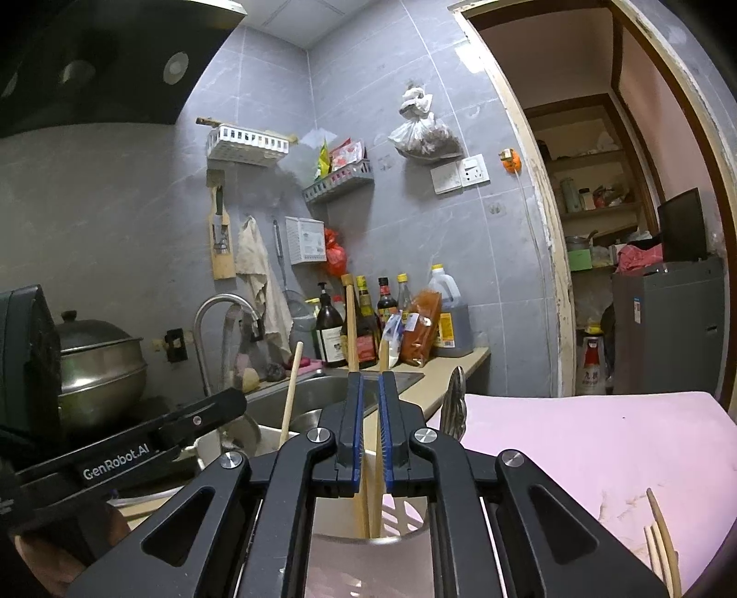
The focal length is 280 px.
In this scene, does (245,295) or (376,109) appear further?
(376,109)

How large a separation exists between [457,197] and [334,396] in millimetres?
670

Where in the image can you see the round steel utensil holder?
(395, 536)

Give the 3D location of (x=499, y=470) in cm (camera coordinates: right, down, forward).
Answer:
(3.7, 4.5, 6.3)

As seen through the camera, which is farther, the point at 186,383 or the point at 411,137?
the point at 411,137

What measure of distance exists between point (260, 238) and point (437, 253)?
1.747ft

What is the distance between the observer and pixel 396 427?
0.086 m

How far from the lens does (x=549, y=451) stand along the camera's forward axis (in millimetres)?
237

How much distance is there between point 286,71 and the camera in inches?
36.77

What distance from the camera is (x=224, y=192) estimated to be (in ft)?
2.423

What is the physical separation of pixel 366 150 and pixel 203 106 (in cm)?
61.8

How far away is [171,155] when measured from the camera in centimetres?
59.6

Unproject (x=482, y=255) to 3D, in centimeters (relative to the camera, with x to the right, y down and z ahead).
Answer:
(32.4, -14.1, 73.1)

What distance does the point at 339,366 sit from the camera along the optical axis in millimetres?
849

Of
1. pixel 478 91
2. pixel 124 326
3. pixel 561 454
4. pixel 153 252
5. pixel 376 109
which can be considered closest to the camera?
pixel 561 454

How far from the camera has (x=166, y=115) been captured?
0.529 metres

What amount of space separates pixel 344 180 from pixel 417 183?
235mm

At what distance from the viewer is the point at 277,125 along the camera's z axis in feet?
2.966
